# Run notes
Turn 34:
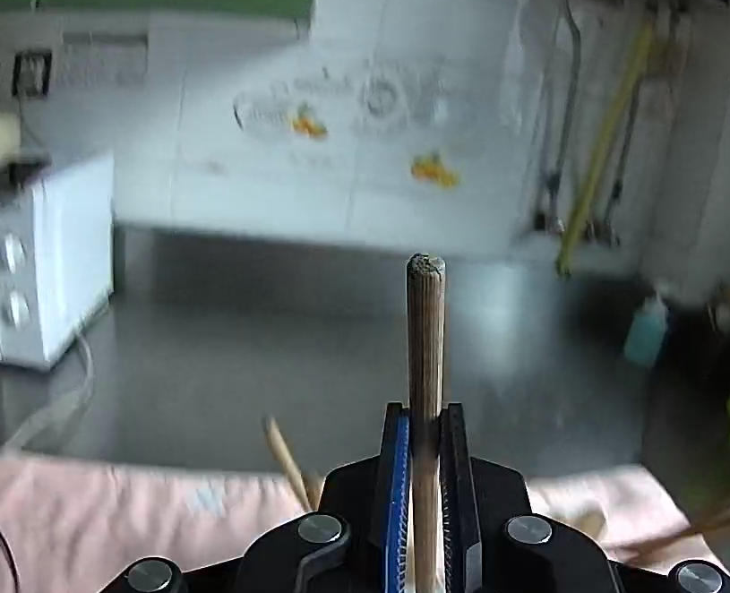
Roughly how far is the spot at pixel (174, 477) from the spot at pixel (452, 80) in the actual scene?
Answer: Roughly 31.5 inches.
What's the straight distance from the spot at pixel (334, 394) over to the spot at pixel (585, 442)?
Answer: roughly 14.1 inches
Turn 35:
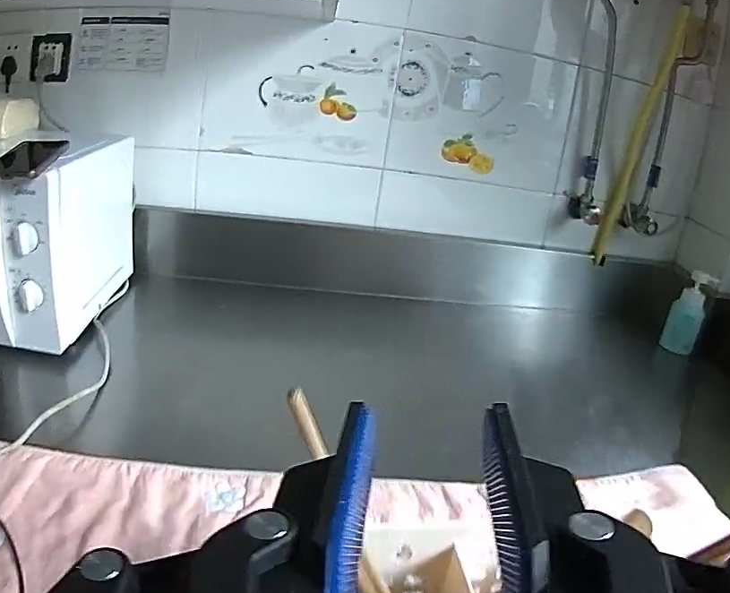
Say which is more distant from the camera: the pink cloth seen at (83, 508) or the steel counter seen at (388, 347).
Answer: The steel counter, it's more distant.
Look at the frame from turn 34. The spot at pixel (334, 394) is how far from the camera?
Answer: That's 29.8 inches.
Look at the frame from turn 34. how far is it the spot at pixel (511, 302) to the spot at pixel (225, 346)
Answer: My estimate is 23.0 inches.
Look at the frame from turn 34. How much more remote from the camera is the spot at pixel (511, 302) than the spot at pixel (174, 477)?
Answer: Roughly 22.8 inches.
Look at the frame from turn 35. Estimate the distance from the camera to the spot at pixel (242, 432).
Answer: Its depth is about 23.3 inches.
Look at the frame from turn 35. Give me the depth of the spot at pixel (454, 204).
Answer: Close to 39.2 inches.
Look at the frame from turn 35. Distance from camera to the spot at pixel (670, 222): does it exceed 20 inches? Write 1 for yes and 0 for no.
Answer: 1
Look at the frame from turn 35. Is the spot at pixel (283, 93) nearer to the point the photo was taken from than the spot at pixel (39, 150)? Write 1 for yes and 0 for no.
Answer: 0
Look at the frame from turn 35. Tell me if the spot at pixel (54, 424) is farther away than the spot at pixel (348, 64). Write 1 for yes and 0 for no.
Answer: 0
